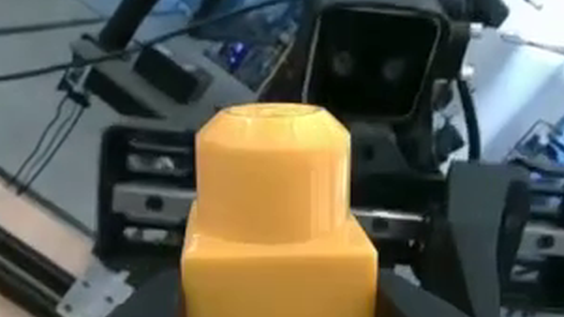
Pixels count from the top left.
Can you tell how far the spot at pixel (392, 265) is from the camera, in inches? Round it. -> about 9 in
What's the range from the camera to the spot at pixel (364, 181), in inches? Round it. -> about 9 in
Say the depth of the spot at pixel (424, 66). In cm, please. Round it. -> about 23 cm
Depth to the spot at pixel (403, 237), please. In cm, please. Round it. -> about 22 cm
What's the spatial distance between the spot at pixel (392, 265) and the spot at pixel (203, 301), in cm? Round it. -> about 14 cm
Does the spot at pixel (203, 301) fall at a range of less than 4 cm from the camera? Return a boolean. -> false
